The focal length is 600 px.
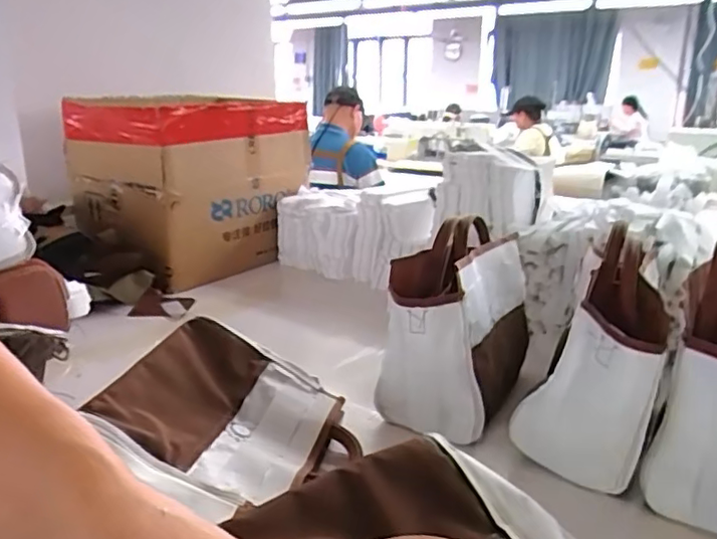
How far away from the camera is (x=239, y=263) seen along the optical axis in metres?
1.242

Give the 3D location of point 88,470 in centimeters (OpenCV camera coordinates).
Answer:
(-9.6, 7.2, 21.5)

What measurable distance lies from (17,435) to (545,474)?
52.1 cm

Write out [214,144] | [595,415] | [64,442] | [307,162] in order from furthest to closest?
[307,162] > [214,144] > [595,415] > [64,442]

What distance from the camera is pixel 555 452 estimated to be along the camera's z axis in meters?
0.602

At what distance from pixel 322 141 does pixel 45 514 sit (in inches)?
81.09

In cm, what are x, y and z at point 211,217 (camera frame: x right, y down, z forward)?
(-28.0, -9.9, 114.3)

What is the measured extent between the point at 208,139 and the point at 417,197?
1.360 ft

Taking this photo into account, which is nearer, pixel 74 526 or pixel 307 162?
pixel 74 526

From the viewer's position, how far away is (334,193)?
1.244 m

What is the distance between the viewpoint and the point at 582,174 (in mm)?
2443

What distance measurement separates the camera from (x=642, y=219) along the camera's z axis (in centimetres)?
85.2

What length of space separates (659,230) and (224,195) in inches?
29.40

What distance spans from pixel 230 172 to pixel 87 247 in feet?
0.954

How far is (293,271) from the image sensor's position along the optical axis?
4.164ft

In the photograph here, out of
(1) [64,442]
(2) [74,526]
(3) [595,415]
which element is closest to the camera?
(2) [74,526]

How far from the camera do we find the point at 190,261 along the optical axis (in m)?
1.154

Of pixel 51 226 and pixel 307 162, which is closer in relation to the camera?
pixel 51 226

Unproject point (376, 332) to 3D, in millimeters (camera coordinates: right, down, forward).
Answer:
(28, 100, 960)

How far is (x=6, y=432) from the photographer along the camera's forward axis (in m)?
0.236

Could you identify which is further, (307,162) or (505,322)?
(307,162)

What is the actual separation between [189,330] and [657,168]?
2310 millimetres

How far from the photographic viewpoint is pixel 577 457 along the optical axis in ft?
1.934
